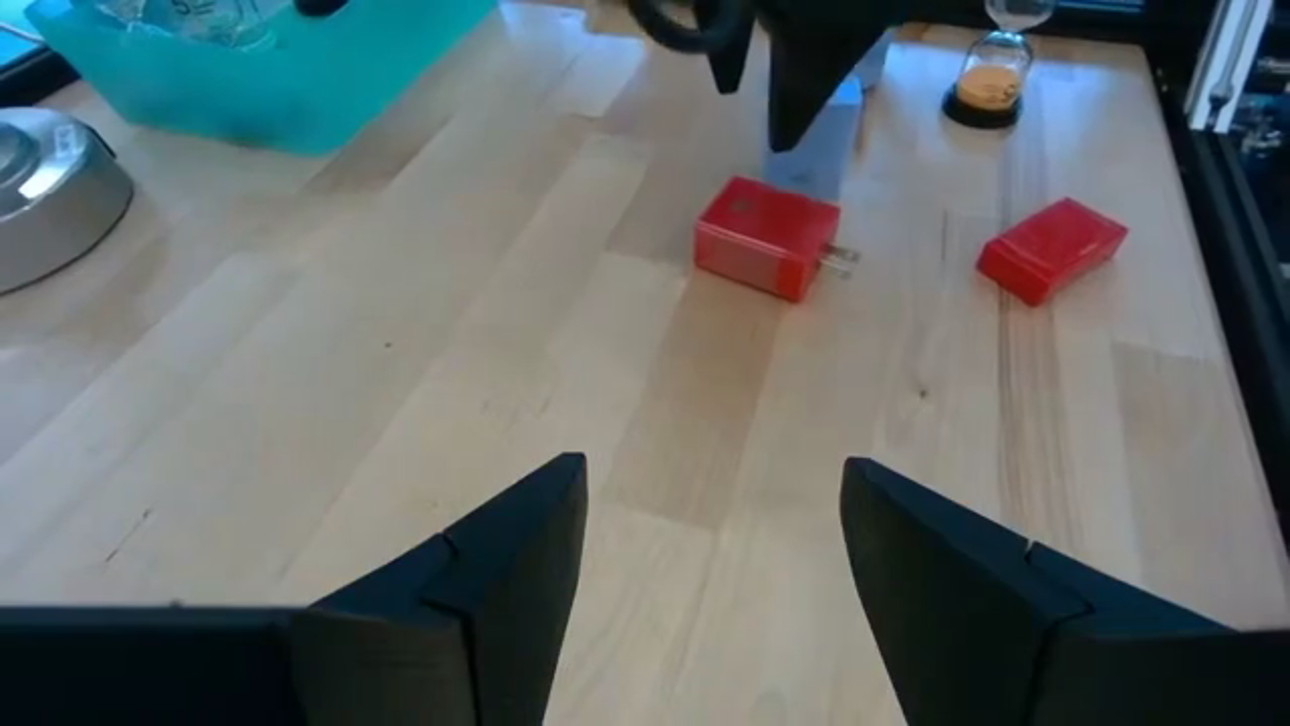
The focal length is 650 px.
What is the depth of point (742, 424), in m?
0.263
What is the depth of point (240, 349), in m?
0.296
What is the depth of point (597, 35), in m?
0.483
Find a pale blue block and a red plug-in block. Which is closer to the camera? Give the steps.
Pale blue block: pixel (803, 170), depth ≈ 34.6 cm
Red plug-in block: pixel (762, 230), depth ≈ 29.6 cm
Depths: 29.6 < 34.6
Answer: red plug-in block
